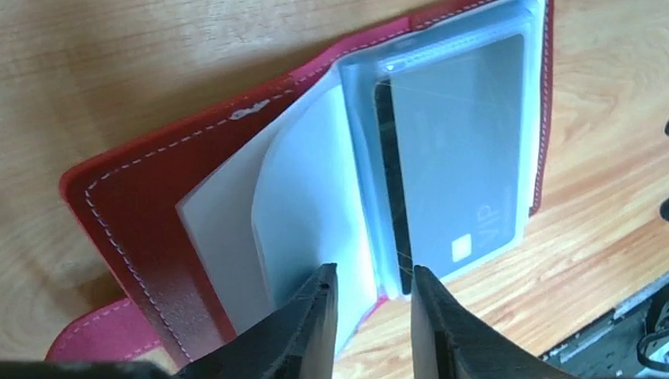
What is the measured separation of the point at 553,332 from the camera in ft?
0.950

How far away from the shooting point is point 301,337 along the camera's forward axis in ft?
0.289

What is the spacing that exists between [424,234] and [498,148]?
0.039m

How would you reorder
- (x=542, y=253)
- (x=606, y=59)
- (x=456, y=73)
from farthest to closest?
(x=542, y=253), (x=606, y=59), (x=456, y=73)

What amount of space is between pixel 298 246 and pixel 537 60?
0.099 meters

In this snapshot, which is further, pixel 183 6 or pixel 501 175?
pixel 501 175

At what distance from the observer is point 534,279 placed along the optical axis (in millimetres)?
249

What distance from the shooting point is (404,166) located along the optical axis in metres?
0.151

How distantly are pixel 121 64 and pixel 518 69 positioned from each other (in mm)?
115

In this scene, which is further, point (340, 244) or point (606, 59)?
point (606, 59)

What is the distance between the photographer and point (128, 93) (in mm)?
120

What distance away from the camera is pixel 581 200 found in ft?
0.777

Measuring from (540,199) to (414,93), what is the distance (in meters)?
0.106

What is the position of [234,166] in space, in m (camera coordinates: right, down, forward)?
(-0.025, -0.006, 0.125)

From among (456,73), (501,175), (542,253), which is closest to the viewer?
(456,73)

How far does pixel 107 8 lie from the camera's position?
4.36 inches

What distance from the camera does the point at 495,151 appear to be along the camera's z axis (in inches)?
6.59

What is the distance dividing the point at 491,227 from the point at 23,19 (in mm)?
154

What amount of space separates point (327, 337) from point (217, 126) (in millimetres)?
56

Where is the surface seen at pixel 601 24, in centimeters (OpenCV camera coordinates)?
(10.5, -6.5, 18.6)

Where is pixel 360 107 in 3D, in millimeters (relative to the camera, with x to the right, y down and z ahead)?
(8, -23, 138)

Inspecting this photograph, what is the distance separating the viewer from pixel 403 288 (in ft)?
0.577

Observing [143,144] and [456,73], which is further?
[456,73]
